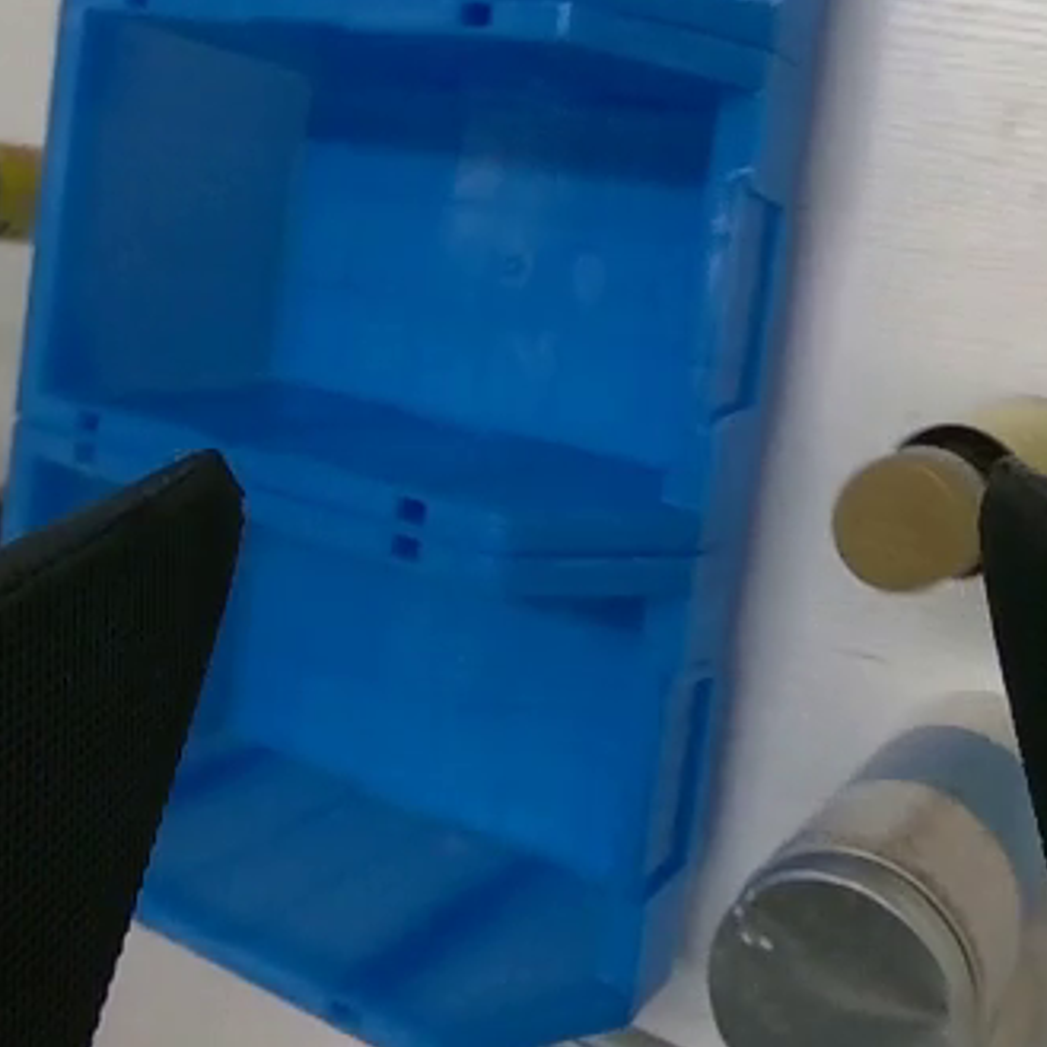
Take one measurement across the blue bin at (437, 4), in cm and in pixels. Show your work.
Actual size: about 25.7 cm
Edges: (39, 240), (785, 328)
Apparent size = sqrt((785 - 39)^2 + (328 - 240)^2) = 751 px
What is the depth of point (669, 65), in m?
0.353
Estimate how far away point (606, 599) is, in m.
0.448
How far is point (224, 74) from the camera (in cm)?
47.0
